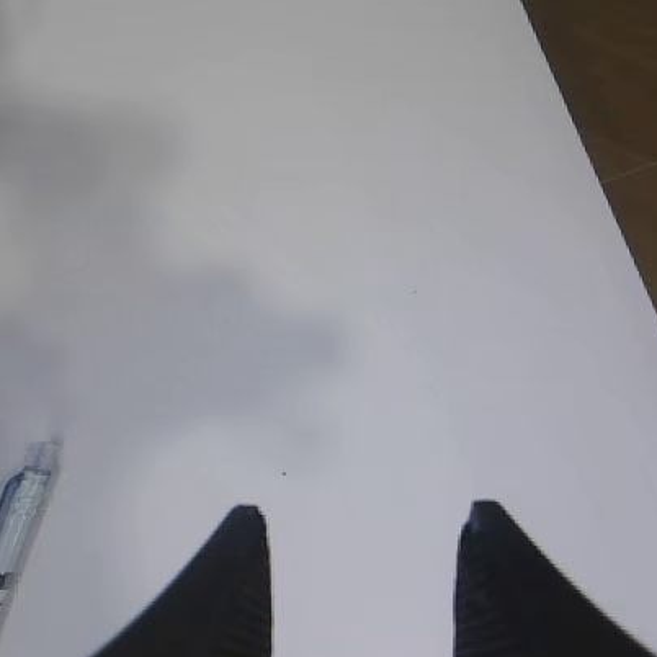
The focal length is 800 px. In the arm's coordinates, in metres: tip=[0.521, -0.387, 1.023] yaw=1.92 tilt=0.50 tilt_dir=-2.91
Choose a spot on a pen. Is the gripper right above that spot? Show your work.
Pen: pixel (22, 504)
Going straight down, the gripper lands at: (316, 451)
Gap right in the image ≈ -0.121 m
Gap up in the image ≈ -0.020 m
Image right, in the arm's axes = (cos(yaw), sin(yaw)) = (cos(1.92), sin(1.92)) = (-0.342, 0.940)
Image up, in the arm's axes = (-sin(yaw), cos(yaw)) = (-0.940, -0.342)
Move = gap right × image right + gap up × image up = -0.121 × (-0.342, 0.940) + (-0.020) × (-0.940, -0.342) = (0.060, -0.107) m
Goal = tip + move = (0.521, -0.387) + (0.060, -0.107) = (0.581, -0.494) m
Length of the move = √(0.060² + (-0.107)²) = 0.123 m
Lined up (within 0.02 m)? 0.123 ≥ 0.02, so no
